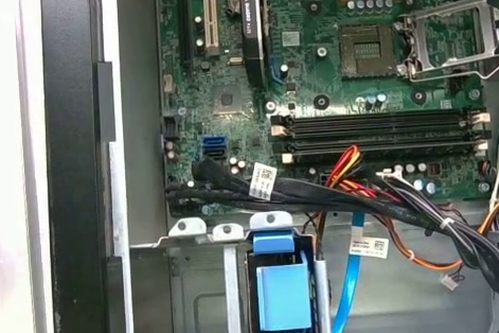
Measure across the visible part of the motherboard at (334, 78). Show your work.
Real size: about 24.2 cm
Edges: (161, 78), (480, 78)
Size in pixels = 480 - 161 = 319 px
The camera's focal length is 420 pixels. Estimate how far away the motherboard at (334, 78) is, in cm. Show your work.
Depth = focal length * real size / size in pixels = 420 * 24.2 / 319 = 31.9 cm
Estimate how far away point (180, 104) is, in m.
0.32
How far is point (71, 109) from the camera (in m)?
0.16
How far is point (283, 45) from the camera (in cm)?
32.0
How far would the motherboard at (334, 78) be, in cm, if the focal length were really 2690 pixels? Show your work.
Depth = focal length * real size / size in pixels = 2690 * 24.2 / 319 = 204.1 cm
